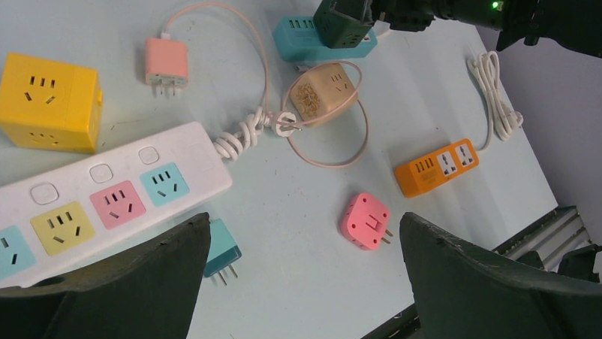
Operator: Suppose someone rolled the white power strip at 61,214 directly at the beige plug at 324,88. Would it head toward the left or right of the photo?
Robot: Right
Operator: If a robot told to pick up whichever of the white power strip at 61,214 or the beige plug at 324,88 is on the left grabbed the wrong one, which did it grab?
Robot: The beige plug
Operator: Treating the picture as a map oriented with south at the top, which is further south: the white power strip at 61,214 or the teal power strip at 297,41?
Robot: The teal power strip
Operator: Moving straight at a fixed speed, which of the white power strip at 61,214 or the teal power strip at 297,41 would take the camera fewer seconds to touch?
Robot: The white power strip
